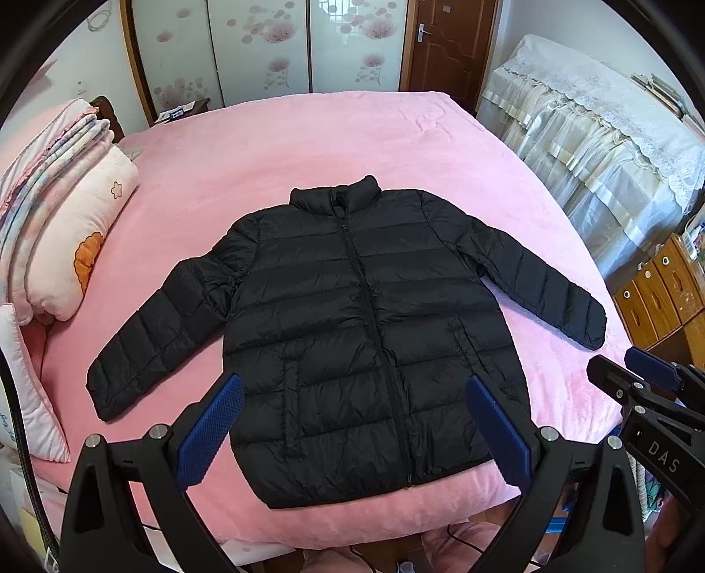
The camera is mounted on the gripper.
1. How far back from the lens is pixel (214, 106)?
Roughly 1528 mm.
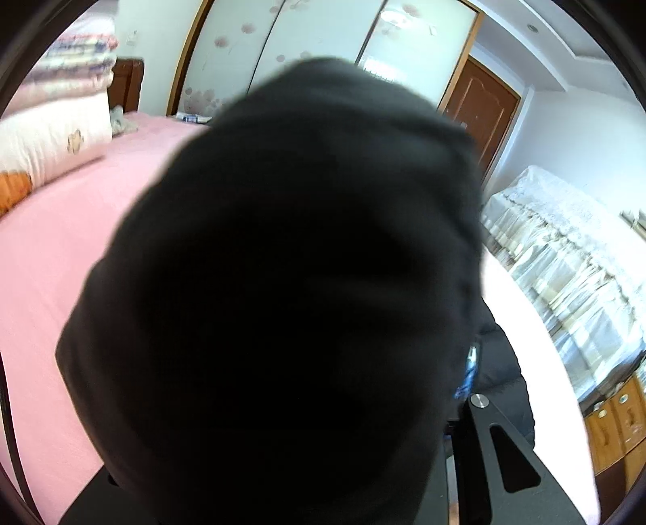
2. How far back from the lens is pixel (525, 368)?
Roughly 335 mm.
